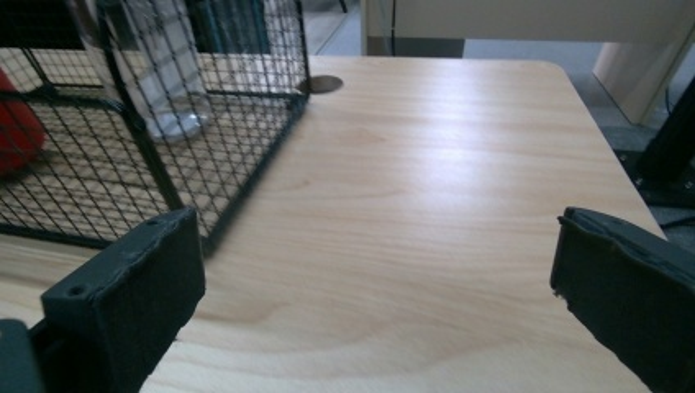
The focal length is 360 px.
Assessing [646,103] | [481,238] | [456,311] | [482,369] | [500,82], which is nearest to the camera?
[482,369]

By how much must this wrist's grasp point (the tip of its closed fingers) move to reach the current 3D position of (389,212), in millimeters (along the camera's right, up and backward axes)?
(18, -4, -117)

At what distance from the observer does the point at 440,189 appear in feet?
0.796

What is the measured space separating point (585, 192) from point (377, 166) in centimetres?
13.9

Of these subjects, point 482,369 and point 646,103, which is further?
point 646,103

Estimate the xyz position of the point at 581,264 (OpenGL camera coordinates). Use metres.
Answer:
(0.051, -0.015, -0.077)

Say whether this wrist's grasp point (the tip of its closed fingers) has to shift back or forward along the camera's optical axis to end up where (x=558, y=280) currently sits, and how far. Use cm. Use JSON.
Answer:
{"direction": "back", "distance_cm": 2.8}

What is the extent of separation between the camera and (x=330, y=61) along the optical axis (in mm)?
426

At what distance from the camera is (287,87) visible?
1.229ft

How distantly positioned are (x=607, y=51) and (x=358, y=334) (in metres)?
2.174

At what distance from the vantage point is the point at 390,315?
0.175 metres

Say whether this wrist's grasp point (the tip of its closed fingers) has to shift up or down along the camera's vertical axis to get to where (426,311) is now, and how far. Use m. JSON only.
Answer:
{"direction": "down", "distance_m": 0.051}

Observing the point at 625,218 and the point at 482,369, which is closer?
the point at 482,369

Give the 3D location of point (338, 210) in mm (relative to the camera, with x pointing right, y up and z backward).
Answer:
(-5, -9, -232)

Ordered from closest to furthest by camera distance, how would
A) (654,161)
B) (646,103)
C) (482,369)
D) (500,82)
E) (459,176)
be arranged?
1. (482,369)
2. (459,176)
3. (500,82)
4. (654,161)
5. (646,103)

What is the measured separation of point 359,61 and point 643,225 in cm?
31.9

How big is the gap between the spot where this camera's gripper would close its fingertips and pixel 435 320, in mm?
87

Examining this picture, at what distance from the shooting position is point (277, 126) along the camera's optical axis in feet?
1.022

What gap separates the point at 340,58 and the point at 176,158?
238mm

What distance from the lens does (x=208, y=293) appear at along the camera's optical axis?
0.189 metres

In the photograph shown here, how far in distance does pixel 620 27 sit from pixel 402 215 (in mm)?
1584

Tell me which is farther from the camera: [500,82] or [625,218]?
[500,82]

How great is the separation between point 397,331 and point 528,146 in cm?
18.8

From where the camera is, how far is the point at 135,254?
0.064m

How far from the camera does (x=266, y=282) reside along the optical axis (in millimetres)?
193

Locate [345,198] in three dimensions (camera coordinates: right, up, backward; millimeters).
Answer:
(-1, -2, -240)

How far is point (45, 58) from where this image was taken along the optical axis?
1.634ft
